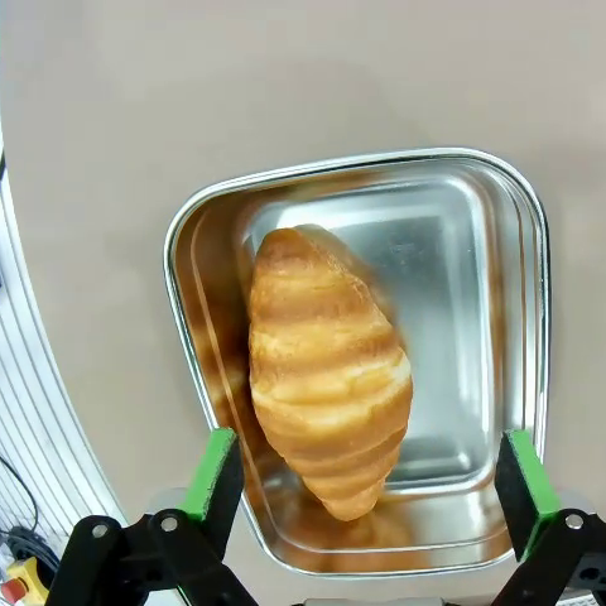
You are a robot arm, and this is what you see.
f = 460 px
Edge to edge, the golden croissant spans 6.7 cm.
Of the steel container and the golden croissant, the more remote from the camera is the golden croissant.
